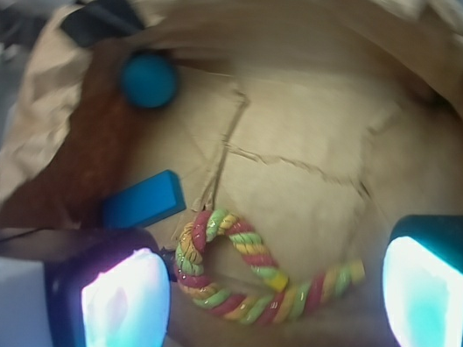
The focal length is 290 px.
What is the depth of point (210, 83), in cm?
23.4
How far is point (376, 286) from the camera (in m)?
0.194
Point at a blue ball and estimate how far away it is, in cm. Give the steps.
Location: (149, 77)
Edge pixels: (121, 81), (177, 81)
Size in the image = 177 − 121 = 56 px
Real size ≈ 4.1 cm
Distance = focal length × real size / size in the image = 290 × 4.1 / 56 = 21.2 cm
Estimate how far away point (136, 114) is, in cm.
23.8
